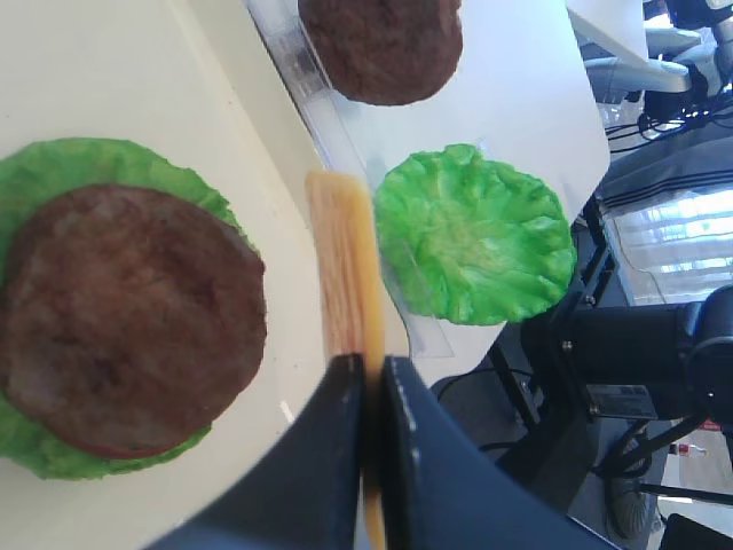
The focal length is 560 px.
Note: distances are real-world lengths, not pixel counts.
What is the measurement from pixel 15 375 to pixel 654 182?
1888 mm

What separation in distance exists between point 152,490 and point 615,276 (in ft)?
7.396

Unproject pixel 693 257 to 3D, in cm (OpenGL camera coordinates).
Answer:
(144.8, -3.4, -251.6)

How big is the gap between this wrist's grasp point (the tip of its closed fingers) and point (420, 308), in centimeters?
19.9

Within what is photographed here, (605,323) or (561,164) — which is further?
(561,164)

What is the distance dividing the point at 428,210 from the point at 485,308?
7.2cm

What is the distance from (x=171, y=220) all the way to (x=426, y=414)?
5.26 inches

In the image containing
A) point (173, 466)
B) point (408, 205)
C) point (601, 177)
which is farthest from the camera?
point (601, 177)

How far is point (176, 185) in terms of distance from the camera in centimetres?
21.5

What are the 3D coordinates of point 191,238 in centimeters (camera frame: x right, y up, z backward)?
(-6.2, 0.4, -19.8)

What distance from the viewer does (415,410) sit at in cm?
9.2

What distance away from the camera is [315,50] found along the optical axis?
289 mm

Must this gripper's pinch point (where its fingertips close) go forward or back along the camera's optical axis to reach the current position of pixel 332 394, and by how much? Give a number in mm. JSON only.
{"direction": "back", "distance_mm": 24}

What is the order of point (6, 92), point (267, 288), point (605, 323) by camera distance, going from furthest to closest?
point (605, 323) > point (267, 288) > point (6, 92)

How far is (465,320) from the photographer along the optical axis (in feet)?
1.142

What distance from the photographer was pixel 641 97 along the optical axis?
1.193m

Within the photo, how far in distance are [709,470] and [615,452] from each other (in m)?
2.604

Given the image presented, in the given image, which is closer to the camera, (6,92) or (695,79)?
(6,92)

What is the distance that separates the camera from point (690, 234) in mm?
2462

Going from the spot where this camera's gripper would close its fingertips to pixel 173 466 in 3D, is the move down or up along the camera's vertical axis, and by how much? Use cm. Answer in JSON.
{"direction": "down", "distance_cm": 6.0}

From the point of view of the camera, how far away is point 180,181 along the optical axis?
8.53 inches

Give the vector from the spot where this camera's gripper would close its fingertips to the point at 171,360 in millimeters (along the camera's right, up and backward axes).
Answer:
(-67, -9, -69)

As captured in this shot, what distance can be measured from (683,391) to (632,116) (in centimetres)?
97.0

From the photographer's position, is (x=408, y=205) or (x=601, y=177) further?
(x=601, y=177)

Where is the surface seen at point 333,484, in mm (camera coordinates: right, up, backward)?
(-4, -30, -72)

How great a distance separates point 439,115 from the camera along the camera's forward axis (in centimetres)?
39.3

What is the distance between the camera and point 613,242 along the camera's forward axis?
2432 millimetres
